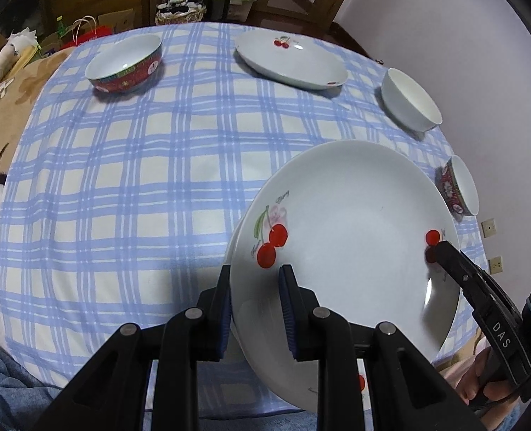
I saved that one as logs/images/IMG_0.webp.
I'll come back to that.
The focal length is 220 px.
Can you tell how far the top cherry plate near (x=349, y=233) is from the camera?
151 mm.
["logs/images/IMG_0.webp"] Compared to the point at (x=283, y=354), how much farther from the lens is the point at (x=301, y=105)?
139 mm.
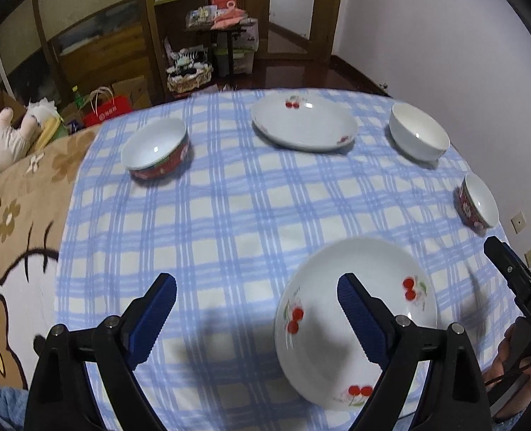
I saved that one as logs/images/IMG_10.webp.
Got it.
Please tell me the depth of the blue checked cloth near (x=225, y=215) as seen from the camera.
260 mm.
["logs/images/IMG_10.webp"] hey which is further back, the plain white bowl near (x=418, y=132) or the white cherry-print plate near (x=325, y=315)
The plain white bowl.
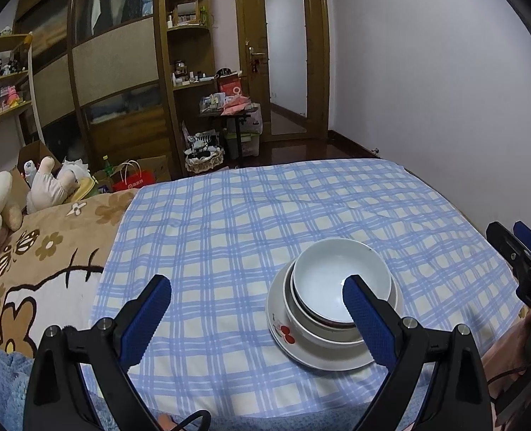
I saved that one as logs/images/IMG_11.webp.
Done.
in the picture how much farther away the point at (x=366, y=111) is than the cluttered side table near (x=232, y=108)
426 mm.
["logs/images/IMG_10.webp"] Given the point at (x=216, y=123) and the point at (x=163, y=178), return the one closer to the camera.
The point at (x=163, y=178).
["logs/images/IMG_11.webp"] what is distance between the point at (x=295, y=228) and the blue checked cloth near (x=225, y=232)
133 mm.
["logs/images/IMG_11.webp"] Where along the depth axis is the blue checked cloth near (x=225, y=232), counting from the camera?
410 mm.
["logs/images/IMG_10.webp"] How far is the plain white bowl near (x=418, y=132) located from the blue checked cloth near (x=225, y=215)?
422 mm.
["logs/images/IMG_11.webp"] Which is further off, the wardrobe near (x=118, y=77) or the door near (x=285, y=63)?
The door.
